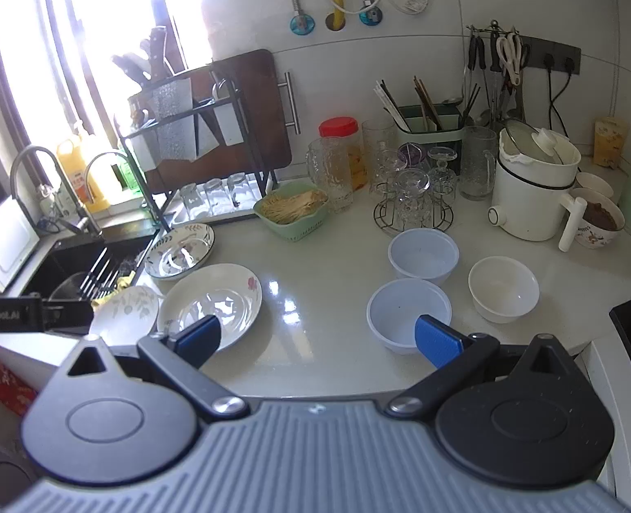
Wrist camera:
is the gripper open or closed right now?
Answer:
it's open, with its two fingers spread wide apart.
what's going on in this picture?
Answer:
a gripper is held over a kitchen counter with bowls, plates, glassware, a knife and cutting board rack, and a sink on the left.
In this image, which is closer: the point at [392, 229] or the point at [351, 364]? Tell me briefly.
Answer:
The point at [351, 364] is nearer the lens.
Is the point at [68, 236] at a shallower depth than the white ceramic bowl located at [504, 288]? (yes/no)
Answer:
No
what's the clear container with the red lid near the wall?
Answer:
a jar
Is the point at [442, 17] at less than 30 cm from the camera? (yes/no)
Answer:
No
